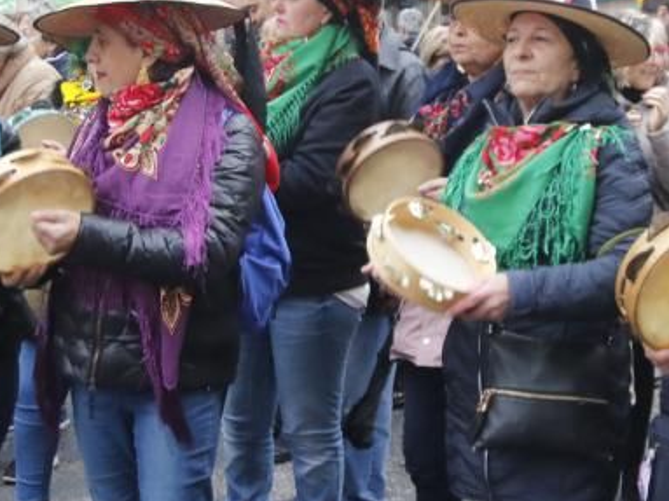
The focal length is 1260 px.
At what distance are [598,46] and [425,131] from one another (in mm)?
1037

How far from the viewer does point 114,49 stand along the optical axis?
3.44m

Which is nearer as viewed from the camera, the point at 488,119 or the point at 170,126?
the point at 170,126

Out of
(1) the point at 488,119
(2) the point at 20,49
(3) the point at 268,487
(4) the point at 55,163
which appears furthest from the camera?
(2) the point at 20,49

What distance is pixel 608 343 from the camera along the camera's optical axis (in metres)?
3.30

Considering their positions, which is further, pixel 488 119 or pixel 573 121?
pixel 488 119

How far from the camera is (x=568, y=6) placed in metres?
3.22

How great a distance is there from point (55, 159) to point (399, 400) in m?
4.56

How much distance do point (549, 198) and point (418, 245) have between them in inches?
18.0

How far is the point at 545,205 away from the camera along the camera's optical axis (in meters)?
3.24

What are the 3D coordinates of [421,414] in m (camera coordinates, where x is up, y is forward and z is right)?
(-0.53, 4.09, 0.28)

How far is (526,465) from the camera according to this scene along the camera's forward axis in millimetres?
3267

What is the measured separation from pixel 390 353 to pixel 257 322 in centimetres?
124

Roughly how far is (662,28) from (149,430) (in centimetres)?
501

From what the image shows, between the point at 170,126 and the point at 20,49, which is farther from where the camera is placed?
the point at 20,49

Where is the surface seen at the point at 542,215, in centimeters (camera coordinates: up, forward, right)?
(9, 325, 54)

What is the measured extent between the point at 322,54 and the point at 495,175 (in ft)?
4.02

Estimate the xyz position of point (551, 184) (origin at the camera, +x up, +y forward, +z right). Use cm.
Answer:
(17, 324, 56)

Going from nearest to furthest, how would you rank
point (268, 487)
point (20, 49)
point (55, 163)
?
point (55, 163) → point (268, 487) → point (20, 49)

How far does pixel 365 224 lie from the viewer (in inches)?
163

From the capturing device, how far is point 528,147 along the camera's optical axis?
10.9 ft

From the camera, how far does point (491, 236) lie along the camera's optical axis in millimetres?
3309

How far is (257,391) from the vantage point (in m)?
4.56
